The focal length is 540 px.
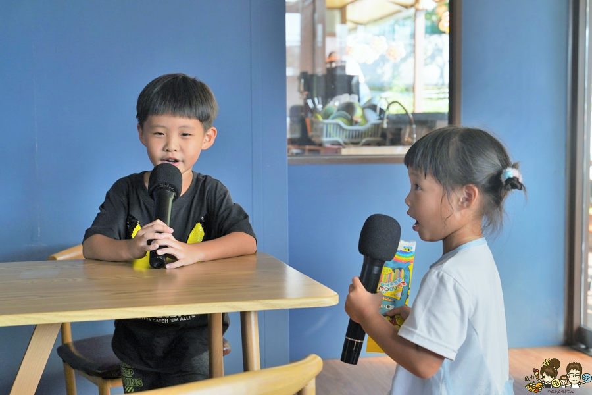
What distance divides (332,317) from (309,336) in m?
0.15

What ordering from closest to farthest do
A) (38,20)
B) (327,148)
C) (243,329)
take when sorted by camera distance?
1. (243,329)
2. (38,20)
3. (327,148)

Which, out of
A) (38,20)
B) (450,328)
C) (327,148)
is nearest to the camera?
(450,328)

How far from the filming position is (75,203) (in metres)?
2.06

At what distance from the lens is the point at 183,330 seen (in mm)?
1300

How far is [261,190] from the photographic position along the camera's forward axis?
7.28 ft

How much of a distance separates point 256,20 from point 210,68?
0.89ft

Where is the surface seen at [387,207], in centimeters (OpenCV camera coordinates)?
(45, 5, 270)

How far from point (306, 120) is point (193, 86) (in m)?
1.31

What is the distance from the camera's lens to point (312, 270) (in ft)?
8.75

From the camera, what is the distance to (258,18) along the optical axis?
2186mm

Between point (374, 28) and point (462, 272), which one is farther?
point (374, 28)

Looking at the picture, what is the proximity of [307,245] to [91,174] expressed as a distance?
1072 millimetres

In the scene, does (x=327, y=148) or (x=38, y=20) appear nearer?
(x=38, y=20)

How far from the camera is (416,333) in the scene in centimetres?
94

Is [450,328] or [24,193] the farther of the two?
[24,193]

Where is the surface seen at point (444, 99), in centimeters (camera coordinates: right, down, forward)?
(77, -51, 281)

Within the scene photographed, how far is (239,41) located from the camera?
2182 mm

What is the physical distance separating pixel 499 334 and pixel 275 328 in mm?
1294

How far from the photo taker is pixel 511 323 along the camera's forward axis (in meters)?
2.83

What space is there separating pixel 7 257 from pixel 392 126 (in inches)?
73.1

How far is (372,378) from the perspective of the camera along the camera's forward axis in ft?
7.94

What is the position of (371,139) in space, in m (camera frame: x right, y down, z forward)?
(0.39, -0.30, 2.79)
